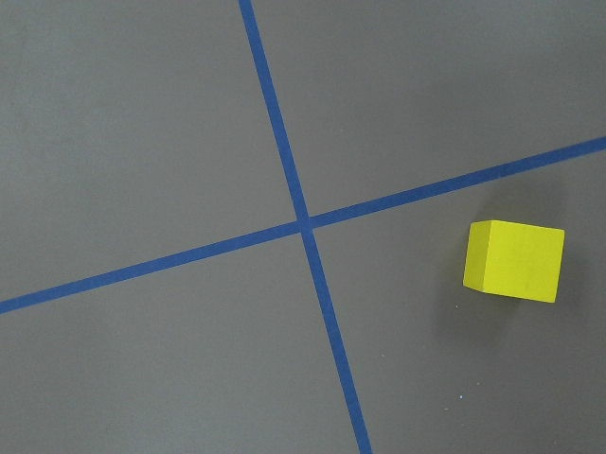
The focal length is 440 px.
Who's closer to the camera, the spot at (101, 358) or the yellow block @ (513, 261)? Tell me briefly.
The yellow block @ (513, 261), I think.
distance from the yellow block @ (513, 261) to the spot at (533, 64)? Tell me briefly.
That's roughly 0.166 m.
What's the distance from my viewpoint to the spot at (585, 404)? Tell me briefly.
0.344 m, roughly.
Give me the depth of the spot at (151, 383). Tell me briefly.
Roughly 0.370 m.
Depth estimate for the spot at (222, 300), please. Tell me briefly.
0.366 m from the camera.
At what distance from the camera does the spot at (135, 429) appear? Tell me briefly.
The depth is 0.370 m.
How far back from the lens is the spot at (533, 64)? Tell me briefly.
Close to 0.350 m.
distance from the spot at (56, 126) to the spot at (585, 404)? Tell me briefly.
roughly 0.492 m
